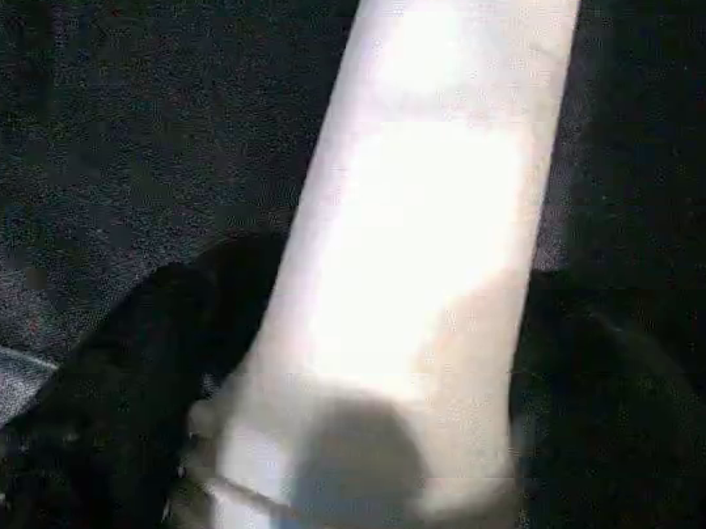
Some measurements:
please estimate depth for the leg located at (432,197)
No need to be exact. ~7 centimeters
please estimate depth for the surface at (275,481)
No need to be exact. ~6 centimeters
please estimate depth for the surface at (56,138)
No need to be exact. ~12 centimeters
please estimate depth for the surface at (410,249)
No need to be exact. ~7 centimeters
